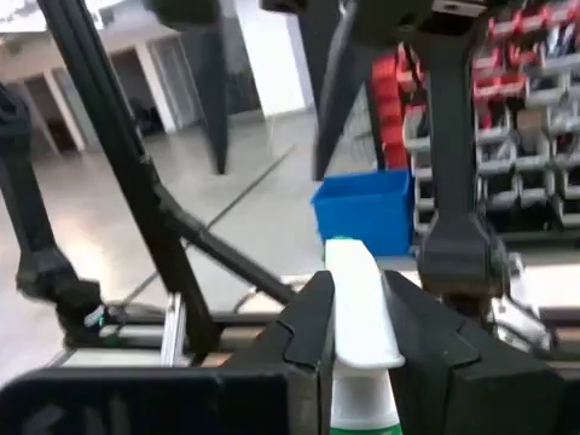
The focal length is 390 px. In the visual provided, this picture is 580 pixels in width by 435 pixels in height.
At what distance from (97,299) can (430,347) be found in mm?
705

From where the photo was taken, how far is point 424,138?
1.919 m

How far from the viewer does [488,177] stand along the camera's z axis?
1911mm

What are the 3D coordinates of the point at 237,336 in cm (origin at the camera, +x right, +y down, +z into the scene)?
(-7.5, 17.1, 56.5)

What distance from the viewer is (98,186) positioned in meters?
5.515

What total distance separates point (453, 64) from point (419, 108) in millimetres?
1827

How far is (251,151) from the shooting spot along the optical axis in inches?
193.83

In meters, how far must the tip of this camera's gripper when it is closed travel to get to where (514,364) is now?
0.055

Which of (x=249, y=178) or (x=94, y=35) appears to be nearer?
(x=94, y=35)

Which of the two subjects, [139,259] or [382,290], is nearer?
[382,290]

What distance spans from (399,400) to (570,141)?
2096mm

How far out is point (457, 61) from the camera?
350 mm

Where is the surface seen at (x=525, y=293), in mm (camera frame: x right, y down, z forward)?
(301, 97, 476)

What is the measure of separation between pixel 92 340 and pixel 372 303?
68.3cm

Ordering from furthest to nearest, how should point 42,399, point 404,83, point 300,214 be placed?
point 300,214, point 404,83, point 42,399

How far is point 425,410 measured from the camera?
6.7cm

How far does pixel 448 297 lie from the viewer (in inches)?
16.32

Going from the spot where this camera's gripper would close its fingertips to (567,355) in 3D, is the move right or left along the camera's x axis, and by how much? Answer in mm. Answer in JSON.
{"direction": "right", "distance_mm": 279}

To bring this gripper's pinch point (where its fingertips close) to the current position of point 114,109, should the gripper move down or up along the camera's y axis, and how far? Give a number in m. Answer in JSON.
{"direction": "up", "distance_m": 0.138}

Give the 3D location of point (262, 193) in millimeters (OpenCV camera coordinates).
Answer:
(-246, -220, 3677)

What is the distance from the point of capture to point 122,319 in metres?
0.684

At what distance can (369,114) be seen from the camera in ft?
7.970

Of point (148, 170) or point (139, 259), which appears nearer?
point (148, 170)

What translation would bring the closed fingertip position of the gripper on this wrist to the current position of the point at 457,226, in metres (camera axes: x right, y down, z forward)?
(0.154, -0.010, 0.281)

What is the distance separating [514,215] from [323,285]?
219.1 centimetres

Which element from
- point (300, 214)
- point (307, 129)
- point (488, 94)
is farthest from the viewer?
point (307, 129)

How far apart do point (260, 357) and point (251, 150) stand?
16.271ft
